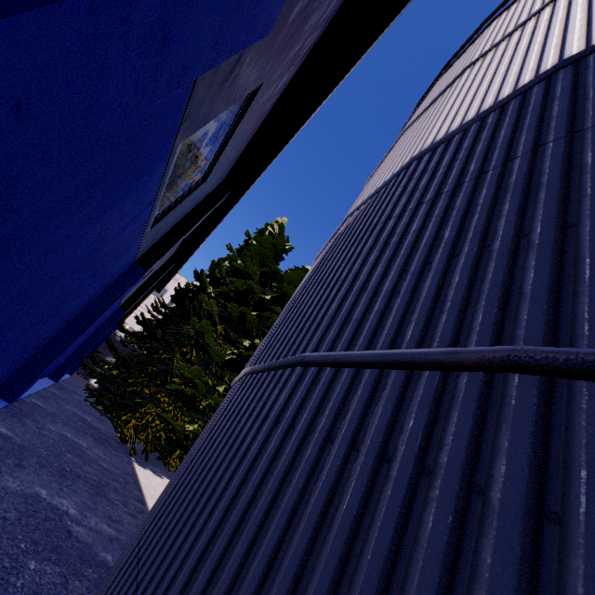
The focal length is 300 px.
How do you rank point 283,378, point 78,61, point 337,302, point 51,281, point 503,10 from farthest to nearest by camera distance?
point 503,10 → point 51,281 → point 337,302 → point 283,378 → point 78,61

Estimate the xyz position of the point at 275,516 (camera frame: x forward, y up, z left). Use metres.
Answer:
(1.48, -1.09, 0.11)

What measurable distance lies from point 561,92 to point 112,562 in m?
7.36

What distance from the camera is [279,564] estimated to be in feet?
4.22

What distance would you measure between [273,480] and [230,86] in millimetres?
5402

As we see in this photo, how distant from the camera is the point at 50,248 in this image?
394 centimetres

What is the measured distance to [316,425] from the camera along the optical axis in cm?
173

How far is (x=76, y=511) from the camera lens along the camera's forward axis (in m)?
4.91

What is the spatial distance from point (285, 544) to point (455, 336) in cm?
124

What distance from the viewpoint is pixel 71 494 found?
5367 millimetres

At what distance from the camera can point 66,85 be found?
4.46 ft

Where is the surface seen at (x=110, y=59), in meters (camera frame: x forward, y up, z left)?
(1.45, 1.17, 0.92)

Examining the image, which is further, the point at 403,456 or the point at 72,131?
the point at 72,131

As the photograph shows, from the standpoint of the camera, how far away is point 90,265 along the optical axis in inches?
240

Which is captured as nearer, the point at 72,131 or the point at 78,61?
the point at 78,61

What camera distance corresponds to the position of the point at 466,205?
2.20 metres

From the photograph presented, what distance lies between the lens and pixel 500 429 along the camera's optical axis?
1.03m

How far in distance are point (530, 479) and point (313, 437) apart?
3.33 ft

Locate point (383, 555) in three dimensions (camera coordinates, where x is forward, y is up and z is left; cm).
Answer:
(103, -89, -30)

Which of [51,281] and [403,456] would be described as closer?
[403,456]

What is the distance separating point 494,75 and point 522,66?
587 mm

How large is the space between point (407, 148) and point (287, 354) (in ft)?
13.5

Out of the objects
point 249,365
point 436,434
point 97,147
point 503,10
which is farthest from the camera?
point 503,10
